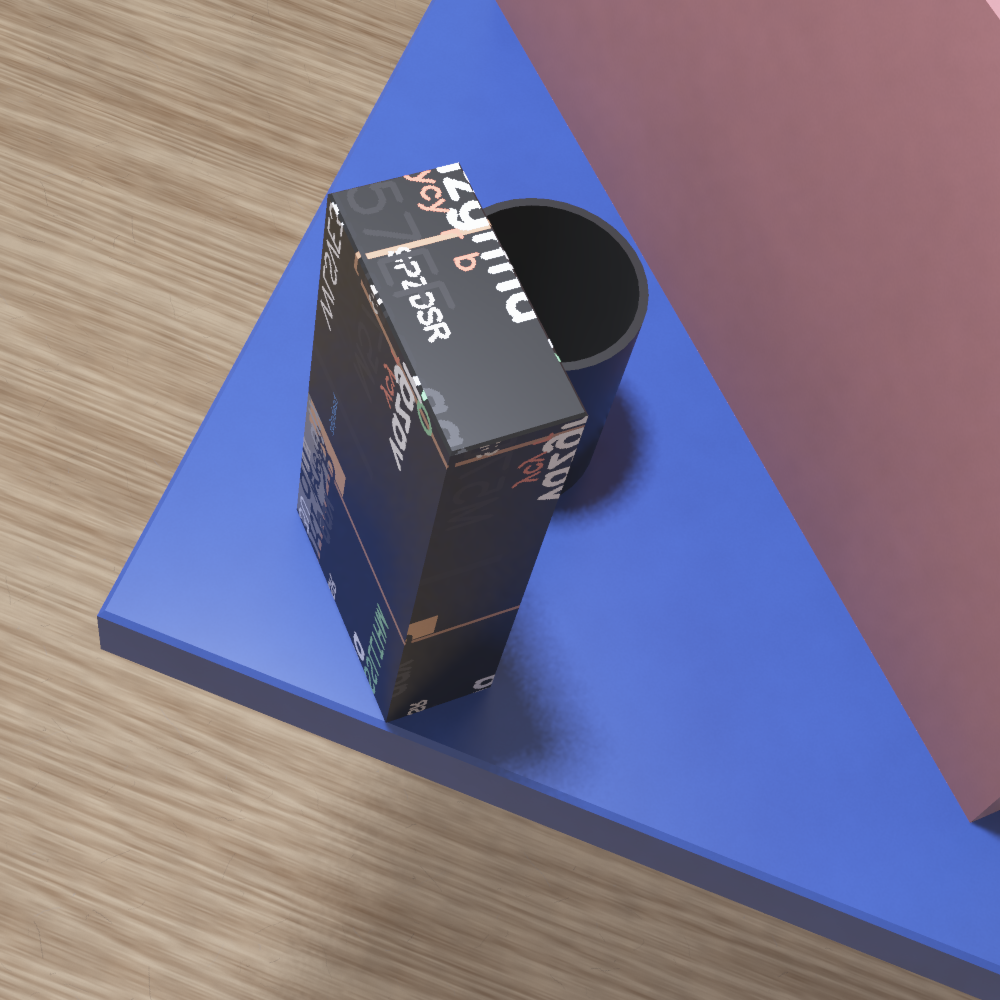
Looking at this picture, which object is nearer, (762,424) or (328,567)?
(328,567)

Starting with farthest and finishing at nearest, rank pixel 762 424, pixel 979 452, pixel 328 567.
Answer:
pixel 762 424 > pixel 328 567 > pixel 979 452

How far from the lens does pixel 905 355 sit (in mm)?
528

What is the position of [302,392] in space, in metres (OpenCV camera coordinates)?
(-0.070, -0.038, 0.619)

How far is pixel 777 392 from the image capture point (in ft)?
1.99

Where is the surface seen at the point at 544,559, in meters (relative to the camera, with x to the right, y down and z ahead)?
(0.015, 0.020, 0.601)

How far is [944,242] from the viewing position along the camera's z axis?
494 mm

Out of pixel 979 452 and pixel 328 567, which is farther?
pixel 328 567

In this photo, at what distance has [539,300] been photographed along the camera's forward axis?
60.9 centimetres

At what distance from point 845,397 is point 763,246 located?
0.06 meters

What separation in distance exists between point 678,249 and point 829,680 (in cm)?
16.7

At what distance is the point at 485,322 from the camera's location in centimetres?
43.7

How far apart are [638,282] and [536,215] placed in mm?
42

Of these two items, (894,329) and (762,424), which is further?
(762,424)

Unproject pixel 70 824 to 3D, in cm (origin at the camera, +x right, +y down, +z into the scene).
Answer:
(-36.2, 27.4, 148.3)

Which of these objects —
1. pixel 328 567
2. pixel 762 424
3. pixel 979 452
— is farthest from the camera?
pixel 762 424

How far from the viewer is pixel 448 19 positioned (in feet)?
2.35

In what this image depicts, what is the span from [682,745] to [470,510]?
0.16 m

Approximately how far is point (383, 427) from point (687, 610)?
0.571ft

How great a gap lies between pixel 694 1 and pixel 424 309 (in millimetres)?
202

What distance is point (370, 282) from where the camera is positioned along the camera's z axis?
0.44m

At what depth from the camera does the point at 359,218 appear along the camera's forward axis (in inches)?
17.60

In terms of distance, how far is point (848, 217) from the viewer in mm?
534
